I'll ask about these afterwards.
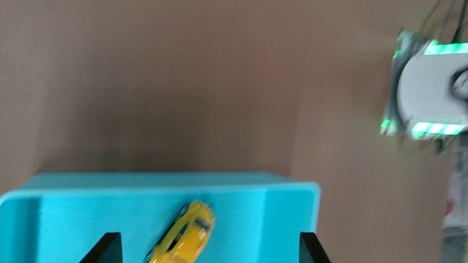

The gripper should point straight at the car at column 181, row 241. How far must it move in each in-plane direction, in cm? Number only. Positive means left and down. +4.6, +8.8
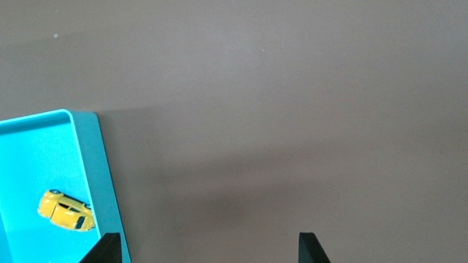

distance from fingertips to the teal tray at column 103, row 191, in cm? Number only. 40.0
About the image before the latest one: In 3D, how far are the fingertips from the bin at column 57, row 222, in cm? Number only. 24.8
